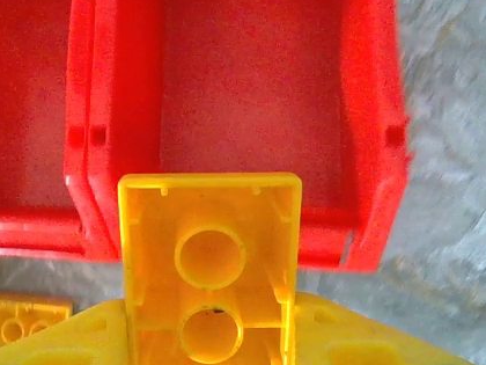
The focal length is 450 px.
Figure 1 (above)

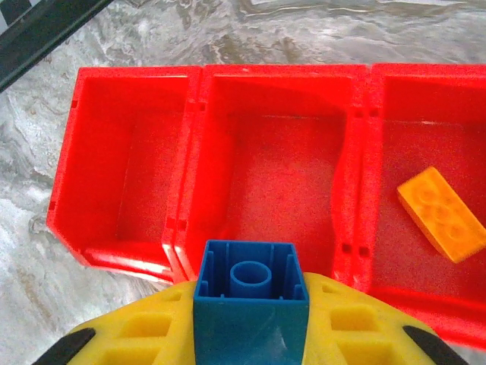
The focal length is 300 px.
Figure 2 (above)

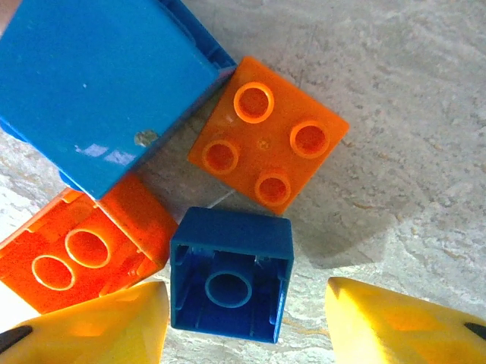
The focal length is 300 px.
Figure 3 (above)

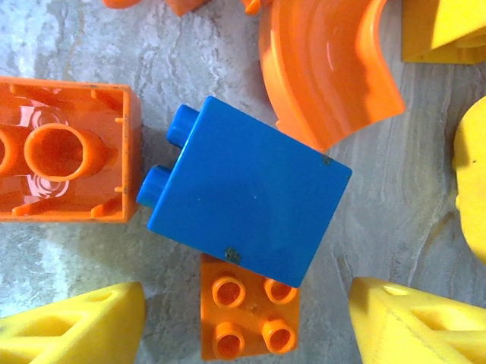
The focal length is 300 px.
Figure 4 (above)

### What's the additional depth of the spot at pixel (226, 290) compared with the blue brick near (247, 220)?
~2.1 cm.

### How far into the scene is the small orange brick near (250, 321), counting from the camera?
~9.0 cm.

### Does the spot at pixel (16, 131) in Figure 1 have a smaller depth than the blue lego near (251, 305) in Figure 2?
Nope.

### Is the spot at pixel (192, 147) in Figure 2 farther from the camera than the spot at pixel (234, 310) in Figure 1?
Yep.

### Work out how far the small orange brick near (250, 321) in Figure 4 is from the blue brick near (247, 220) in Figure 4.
~4.2 cm.

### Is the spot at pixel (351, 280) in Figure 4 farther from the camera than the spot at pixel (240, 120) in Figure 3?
Yep.

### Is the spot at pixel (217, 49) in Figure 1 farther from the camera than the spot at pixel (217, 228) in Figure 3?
Yep.

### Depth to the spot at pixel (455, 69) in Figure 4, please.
~11.0 cm.

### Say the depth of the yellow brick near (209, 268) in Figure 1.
~8.3 cm.

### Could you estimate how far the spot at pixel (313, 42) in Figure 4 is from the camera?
~8.7 cm.

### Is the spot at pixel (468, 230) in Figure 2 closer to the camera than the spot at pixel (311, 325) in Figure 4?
Nope.

